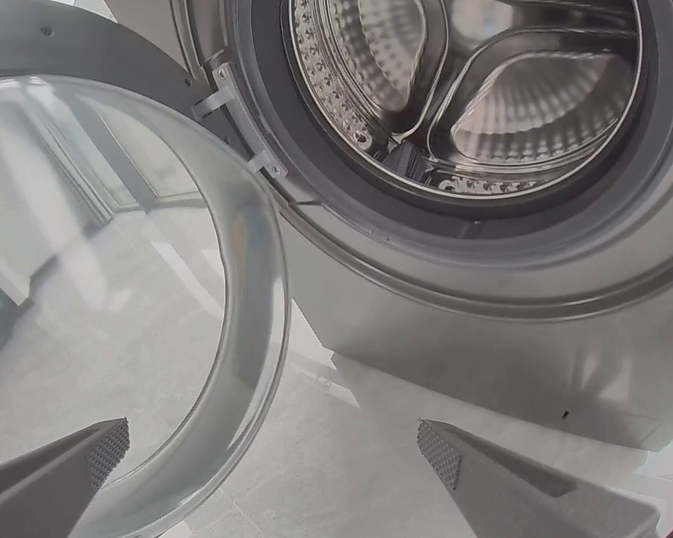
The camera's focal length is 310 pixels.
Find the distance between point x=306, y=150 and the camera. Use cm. 28.0 centimeters from the camera.
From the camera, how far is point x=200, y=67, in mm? I'd say 250 millimeters.
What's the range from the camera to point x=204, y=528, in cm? It's 40.0 centimeters away.
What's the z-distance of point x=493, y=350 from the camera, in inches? 12.9 inches, roughly.
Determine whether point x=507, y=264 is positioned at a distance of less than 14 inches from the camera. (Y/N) Y.
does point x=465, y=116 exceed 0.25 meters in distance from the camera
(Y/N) Y.
